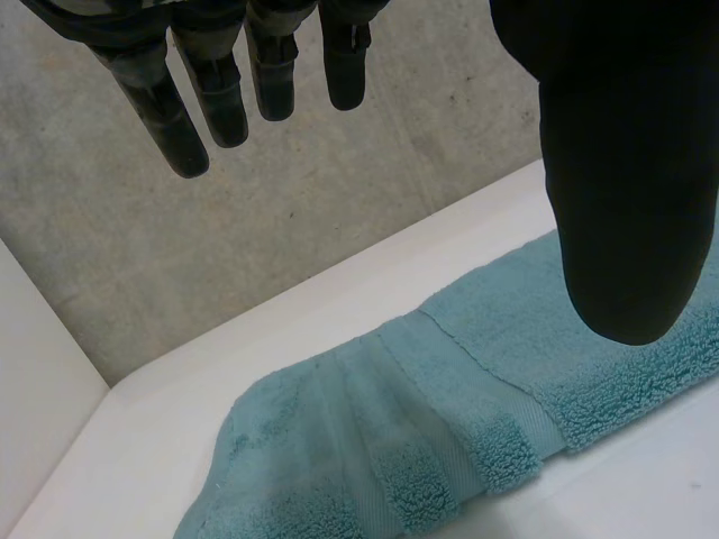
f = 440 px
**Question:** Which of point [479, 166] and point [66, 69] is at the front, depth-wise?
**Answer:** That's point [66, 69].

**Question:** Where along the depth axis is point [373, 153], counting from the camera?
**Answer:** I'd estimate 679 millimeters.

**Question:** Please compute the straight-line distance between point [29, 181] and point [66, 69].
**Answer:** Best guess: 155 millimeters.

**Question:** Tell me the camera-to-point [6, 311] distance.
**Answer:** It's 526 millimeters away.

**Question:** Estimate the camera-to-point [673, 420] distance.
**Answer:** The depth is 212 millimeters.

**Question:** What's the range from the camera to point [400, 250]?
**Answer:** Close to 629 millimeters.

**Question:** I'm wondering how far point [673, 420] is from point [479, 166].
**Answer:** Roughly 569 millimeters in a straight line.

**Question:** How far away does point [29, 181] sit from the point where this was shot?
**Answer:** Approximately 581 millimeters.

